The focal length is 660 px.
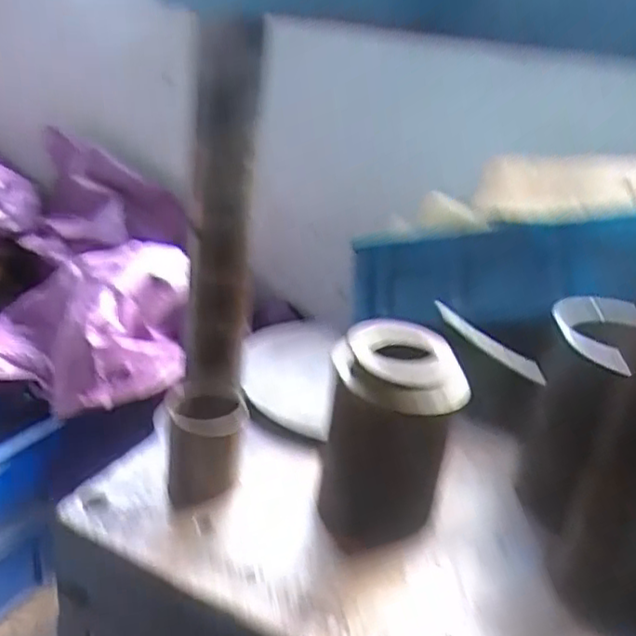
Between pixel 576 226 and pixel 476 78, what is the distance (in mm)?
488

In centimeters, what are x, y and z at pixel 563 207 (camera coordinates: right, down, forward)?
(28.7, -12.9, 77.4)

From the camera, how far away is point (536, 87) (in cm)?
125.5

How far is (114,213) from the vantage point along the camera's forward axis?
4.085ft

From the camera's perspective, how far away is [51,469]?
0.941 metres

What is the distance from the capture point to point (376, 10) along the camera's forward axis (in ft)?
2.672

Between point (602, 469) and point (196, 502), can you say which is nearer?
point (602, 469)

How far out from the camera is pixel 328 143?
1.120 m

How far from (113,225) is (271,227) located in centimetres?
30.8

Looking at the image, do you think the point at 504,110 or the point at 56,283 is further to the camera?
the point at 504,110

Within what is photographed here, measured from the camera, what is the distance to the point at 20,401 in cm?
109.2

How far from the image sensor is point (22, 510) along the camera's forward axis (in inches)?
36.57

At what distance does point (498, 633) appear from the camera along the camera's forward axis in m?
0.529

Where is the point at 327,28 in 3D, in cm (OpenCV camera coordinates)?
(1.1, -33.3, 76.1)

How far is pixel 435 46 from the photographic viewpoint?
1009 mm

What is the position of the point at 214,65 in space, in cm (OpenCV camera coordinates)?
(-9.8, -23.9, 62.9)

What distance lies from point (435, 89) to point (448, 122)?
0.124 meters

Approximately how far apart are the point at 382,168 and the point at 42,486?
81.6 cm

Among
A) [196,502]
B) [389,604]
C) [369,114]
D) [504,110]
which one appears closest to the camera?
[389,604]

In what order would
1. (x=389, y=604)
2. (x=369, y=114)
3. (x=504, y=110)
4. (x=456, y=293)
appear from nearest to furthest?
(x=389, y=604), (x=456, y=293), (x=369, y=114), (x=504, y=110)

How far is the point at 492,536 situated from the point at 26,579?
71.0 cm

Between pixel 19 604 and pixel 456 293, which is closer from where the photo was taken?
pixel 456 293

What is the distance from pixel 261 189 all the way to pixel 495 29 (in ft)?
1.542
